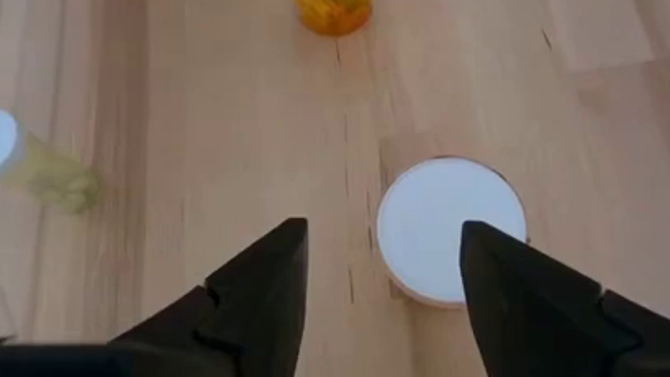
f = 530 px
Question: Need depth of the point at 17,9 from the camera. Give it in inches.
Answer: Seen from the camera, the point at 17,9 lies at a depth of 11.5 inches.

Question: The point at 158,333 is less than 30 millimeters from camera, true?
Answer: no

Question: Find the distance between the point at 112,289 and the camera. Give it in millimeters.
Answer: The depth of the point at 112,289 is 237 millimeters.

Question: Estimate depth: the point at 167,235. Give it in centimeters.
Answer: Looking through the camera, the point at 167,235 is about 24.2 centimeters away.

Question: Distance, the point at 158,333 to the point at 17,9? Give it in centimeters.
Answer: The estimated distance from the point at 17,9 to the point at 158,333 is 30.2 centimeters.

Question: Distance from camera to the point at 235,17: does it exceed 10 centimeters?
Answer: yes

